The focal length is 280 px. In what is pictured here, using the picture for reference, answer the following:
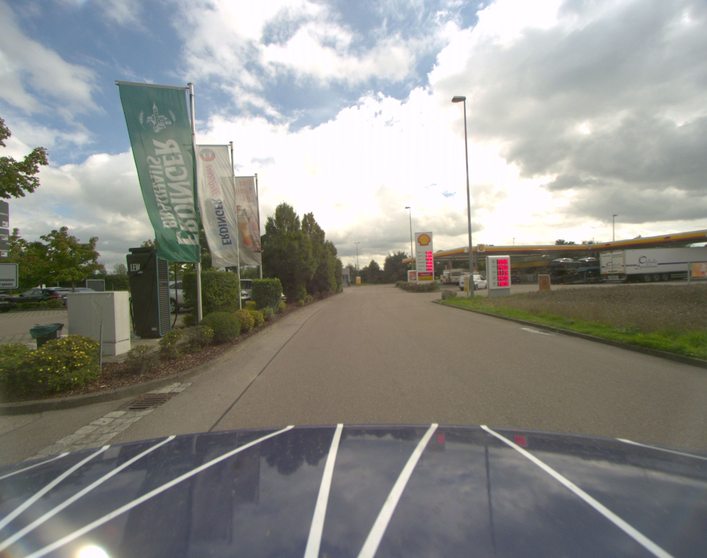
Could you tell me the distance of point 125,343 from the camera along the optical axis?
5.58 m

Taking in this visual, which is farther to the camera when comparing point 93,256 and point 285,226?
point 93,256

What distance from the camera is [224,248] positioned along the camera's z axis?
9791 millimetres

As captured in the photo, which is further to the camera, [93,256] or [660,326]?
[93,256]

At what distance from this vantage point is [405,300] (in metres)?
20.7

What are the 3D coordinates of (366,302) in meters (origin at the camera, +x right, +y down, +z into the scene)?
(0.81, 1.66, 19.86)

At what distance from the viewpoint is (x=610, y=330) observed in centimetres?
721

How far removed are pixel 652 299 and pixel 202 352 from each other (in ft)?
52.0

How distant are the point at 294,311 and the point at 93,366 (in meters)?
10.4

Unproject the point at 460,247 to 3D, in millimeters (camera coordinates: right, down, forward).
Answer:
(15708, -4623, 42659)

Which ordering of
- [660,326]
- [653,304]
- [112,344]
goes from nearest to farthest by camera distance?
[112,344] < [660,326] < [653,304]

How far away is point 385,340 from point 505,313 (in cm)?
623

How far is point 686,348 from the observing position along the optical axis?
551cm

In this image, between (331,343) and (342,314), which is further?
(342,314)

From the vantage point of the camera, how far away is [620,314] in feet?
25.8

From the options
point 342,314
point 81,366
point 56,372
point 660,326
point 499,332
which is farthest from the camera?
point 342,314

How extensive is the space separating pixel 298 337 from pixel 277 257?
7723 millimetres

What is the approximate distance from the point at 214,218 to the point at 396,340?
7.39 meters

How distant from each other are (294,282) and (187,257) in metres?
9.41

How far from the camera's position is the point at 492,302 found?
564 inches

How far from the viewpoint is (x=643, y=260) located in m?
34.7

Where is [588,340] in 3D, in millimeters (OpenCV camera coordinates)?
(5460, 1440, 6790)

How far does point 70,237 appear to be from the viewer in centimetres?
1843
